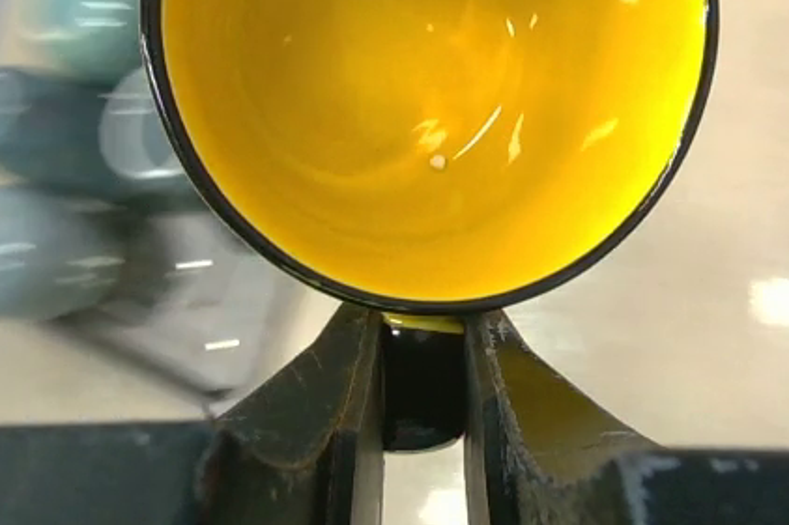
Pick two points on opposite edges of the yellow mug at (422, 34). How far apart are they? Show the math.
Actual size ≈ 8.8 cm
Edge pixels: (143, 34), (715, 34)
Apparent size = 715 − 143 = 572 px
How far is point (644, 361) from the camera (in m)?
0.383
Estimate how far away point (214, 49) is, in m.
0.125
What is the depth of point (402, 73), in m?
0.153
